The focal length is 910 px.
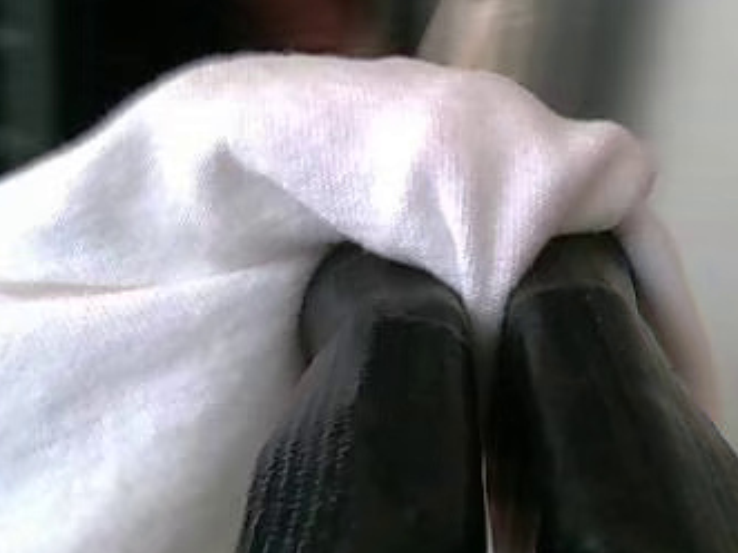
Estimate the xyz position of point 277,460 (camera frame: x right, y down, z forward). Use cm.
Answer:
(-0.7, 1.3, 6.9)

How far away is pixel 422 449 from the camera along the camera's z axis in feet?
0.213

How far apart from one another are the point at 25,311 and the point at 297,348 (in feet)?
0.095

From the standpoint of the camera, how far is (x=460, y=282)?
0.082m

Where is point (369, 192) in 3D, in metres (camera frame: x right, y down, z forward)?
(0.000, -0.008, 0.082)

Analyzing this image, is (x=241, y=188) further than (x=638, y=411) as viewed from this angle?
Yes

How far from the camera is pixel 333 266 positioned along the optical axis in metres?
0.089

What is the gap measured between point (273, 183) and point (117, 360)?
2.5 cm

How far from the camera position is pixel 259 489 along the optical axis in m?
0.068

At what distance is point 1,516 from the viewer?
9.1 cm

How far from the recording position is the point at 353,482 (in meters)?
0.063

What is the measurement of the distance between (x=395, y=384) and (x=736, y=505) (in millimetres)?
25

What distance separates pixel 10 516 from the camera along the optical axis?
0.298ft

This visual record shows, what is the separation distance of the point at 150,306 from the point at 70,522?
0.071 ft

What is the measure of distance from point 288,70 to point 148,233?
2.2 cm

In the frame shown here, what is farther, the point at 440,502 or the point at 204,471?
the point at 204,471

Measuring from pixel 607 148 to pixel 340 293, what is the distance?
0.031 m

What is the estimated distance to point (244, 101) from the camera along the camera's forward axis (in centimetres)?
8.4

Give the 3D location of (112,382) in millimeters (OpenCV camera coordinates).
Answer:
(-26, 11, 94)

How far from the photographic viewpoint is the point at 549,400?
0.220 feet
